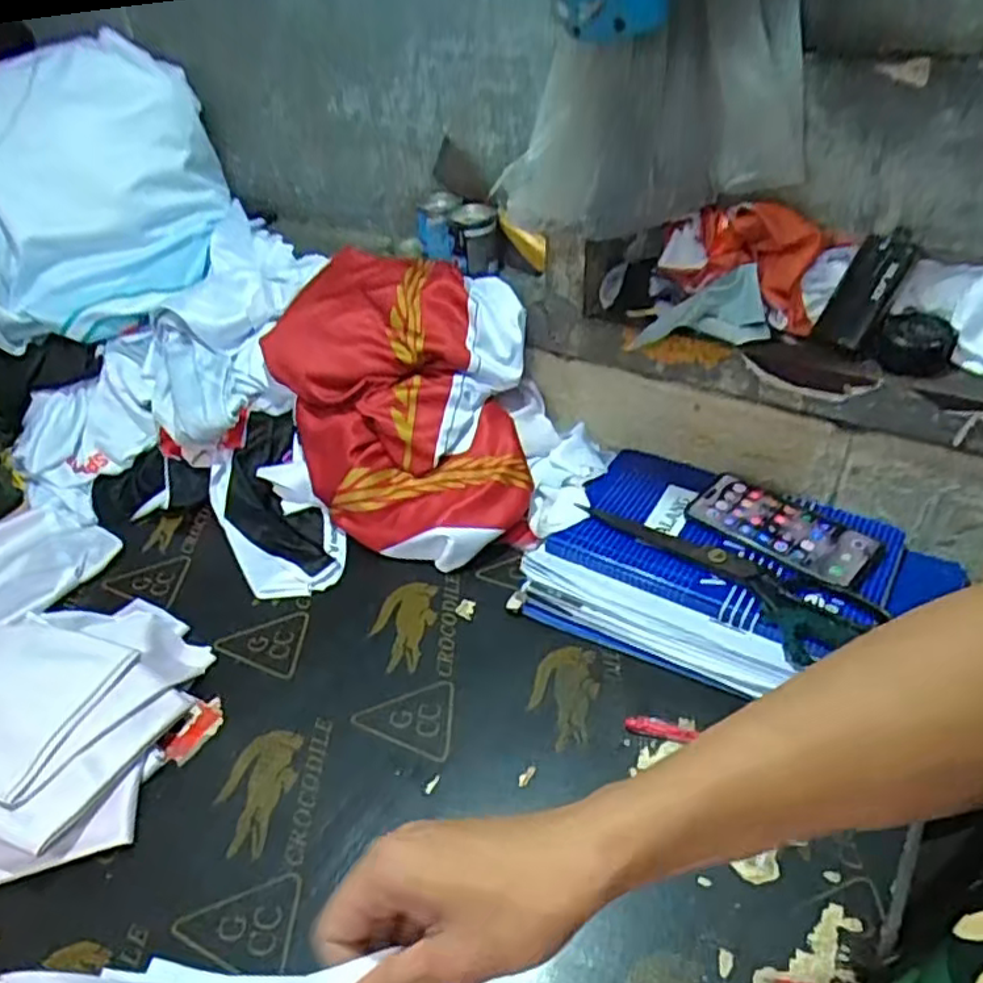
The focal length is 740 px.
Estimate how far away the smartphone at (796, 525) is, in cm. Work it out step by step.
Opposite edges: (703, 492), (867, 568)
Actual size parallel to the image plane ≈ 17.3 cm
Size in pixels = √((867 - 703)² + (568 - 492)²) = 181 px
Depth = focal length × actual size / size in pixels = 740 × 17.3 / 181 = 70.7 cm
